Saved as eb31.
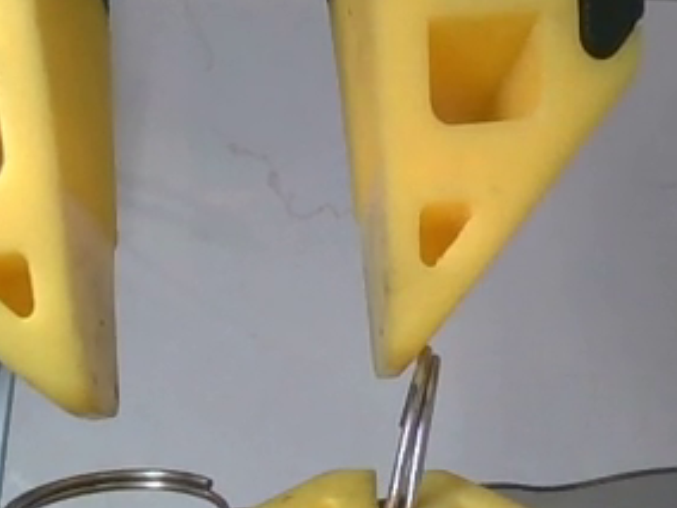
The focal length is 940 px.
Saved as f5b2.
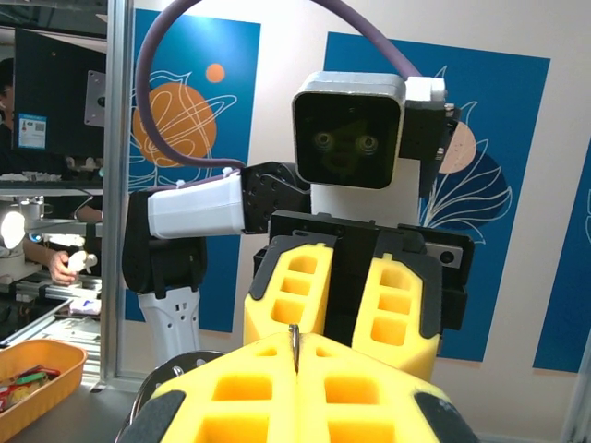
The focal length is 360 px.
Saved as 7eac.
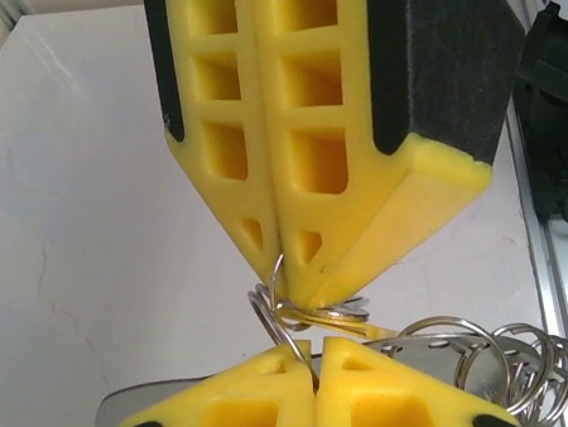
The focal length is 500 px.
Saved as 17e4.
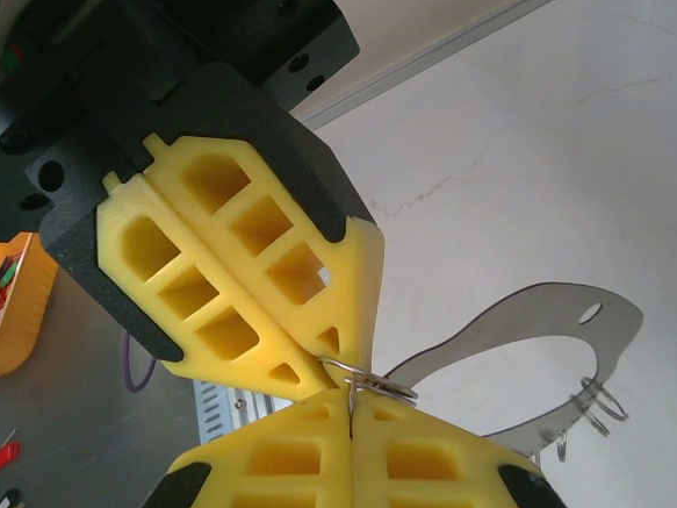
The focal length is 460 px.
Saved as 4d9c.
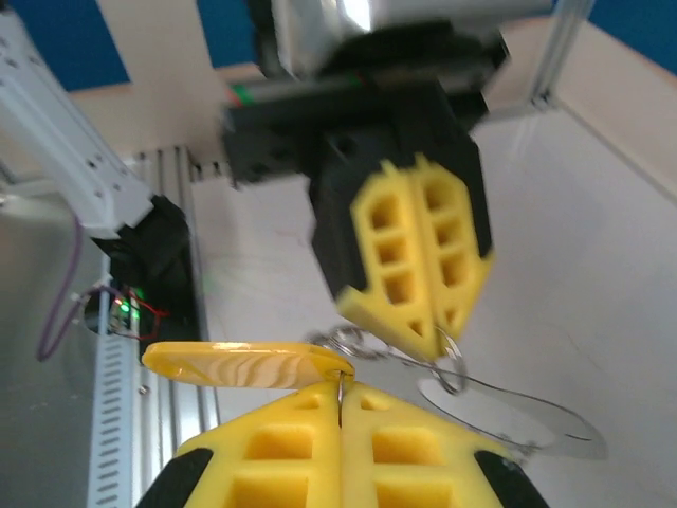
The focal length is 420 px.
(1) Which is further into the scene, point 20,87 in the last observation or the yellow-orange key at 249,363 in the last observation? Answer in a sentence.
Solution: As for point 20,87 in the last observation and the yellow-orange key at 249,363 in the last observation, the farther away is point 20,87 in the last observation.
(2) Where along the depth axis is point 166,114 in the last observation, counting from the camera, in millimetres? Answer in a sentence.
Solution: Measured from the camera, point 166,114 in the last observation is 684 mm away.
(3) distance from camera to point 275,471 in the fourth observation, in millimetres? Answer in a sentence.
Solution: The distance from the camera to point 275,471 in the fourth observation comes out to 73 mm.
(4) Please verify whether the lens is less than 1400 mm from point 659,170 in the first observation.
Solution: yes
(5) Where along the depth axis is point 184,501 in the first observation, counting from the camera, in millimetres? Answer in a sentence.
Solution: The distance from the camera to point 184,501 in the first observation comes out to 476 mm.
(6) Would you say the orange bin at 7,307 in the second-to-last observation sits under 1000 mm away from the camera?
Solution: yes
